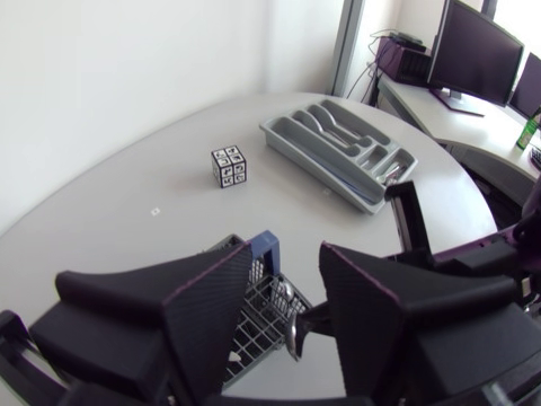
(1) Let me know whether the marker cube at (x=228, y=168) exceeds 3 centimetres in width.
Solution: Yes.
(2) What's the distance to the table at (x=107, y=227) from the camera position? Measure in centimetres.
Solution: It's roughly 43.7 centimetres from the lens.
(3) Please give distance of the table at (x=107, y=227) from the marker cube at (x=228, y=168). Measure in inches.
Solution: Close to 11.6 inches.
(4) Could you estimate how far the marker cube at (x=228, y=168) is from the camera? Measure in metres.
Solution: Maybe 0.521 metres.
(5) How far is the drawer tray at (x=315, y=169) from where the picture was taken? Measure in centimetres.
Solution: Looks like 56.5 centimetres.
